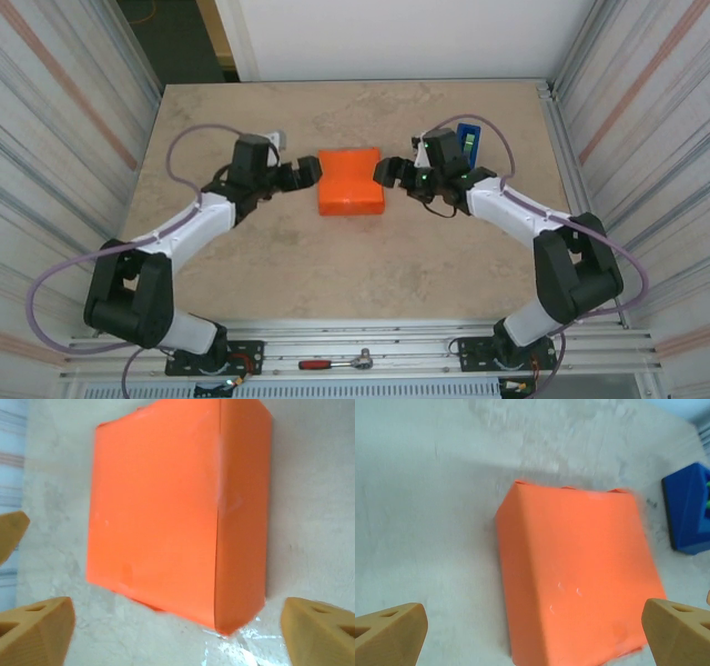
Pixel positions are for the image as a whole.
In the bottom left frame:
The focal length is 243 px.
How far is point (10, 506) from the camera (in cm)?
62.7
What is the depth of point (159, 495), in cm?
16.5
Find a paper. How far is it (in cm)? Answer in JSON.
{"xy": [165, 516], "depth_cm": 16.0}
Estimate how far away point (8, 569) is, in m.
0.629
